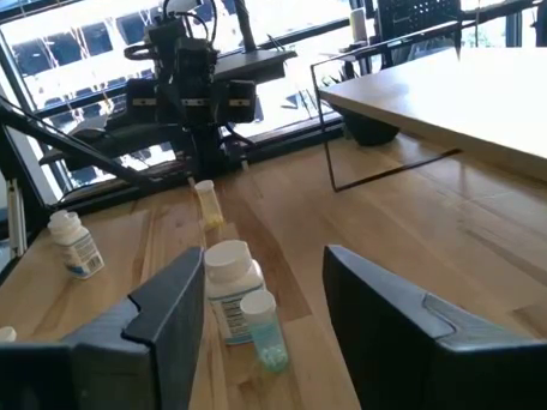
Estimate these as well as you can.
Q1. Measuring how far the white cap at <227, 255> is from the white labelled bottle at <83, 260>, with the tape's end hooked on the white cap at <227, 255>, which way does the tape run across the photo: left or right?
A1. left

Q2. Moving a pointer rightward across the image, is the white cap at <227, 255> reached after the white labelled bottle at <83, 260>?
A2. yes

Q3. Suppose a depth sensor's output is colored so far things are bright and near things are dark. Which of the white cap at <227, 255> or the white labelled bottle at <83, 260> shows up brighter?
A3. the white labelled bottle

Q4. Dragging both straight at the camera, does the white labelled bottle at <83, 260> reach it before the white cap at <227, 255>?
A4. no

